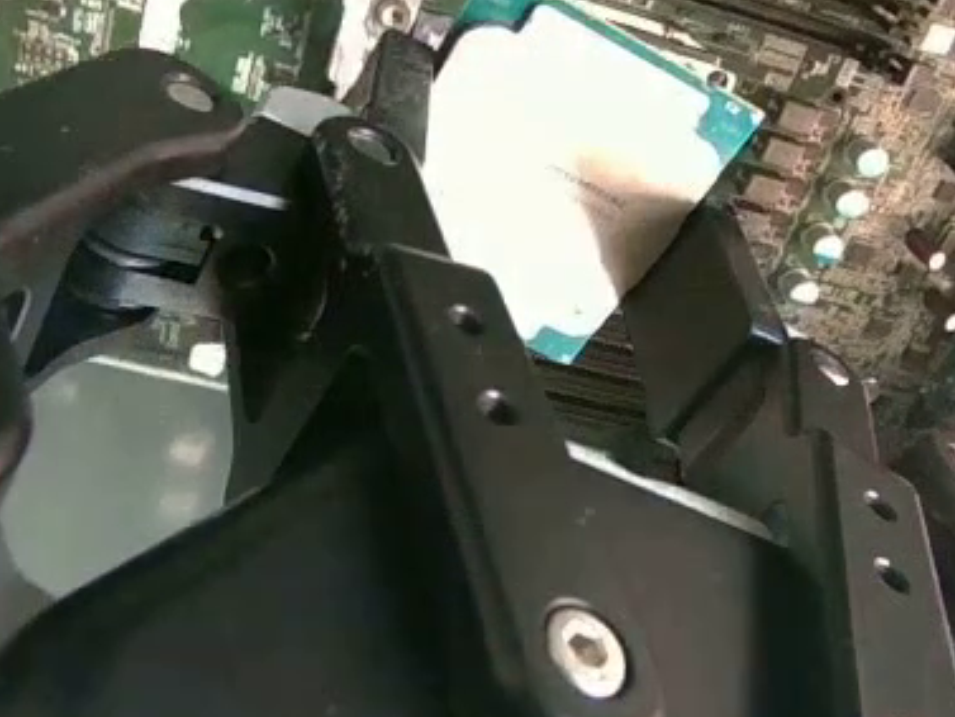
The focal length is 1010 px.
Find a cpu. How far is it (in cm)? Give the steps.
Pixel: (566, 186)
Edges: (429, 103), (667, 243)
Apparent size = sqrt((667 - 429)^2 + (243 - 103)^2) = 276 px
Actual size: about 4.1 cm
Distance = focal length * actual size / apparent size = 1010 * 4.1 / 276 = 15.0 cm
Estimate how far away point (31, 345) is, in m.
0.091
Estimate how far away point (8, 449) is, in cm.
6.2
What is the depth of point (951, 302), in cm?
28.0
